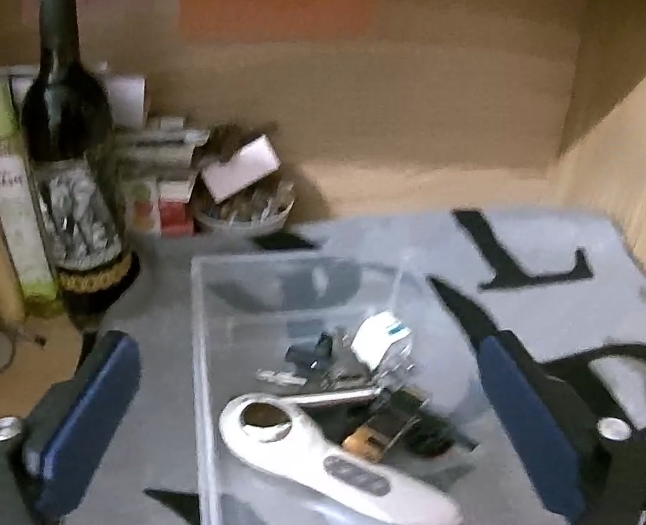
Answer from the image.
[request] The point at column 199, row 49: more than 0.53 metres from the lens or not? Return JSON.
[reply] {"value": false}
[request] Of the point at column 316, row 521 and the point at column 533, row 422, which lies nearer to the camera? Return JSON.
[reply] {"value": "point at column 533, row 422"}
[request] depth from camera for the point at column 82, row 12
Measure in m. Return JSON.
[reply] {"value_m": 0.355}
